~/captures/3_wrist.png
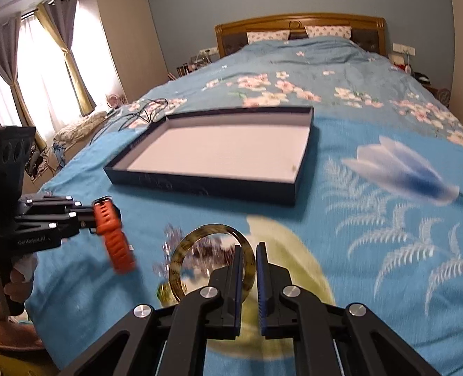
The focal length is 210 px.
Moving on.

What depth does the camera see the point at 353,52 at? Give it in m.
1.24
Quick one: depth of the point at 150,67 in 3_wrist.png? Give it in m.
2.40
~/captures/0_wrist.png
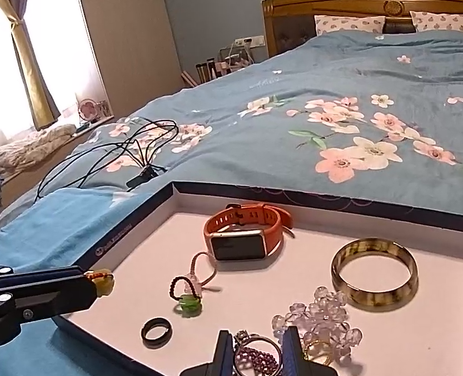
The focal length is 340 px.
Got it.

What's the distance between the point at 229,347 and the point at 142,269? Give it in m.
0.20
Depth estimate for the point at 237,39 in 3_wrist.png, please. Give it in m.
1.93
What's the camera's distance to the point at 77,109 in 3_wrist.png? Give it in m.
2.00
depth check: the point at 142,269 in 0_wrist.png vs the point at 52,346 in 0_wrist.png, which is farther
point at 142,269 in 0_wrist.png
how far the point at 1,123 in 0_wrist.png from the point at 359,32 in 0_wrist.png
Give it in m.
2.45
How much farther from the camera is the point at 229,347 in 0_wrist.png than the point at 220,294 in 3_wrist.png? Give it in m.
0.03
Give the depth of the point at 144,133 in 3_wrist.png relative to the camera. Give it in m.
0.38
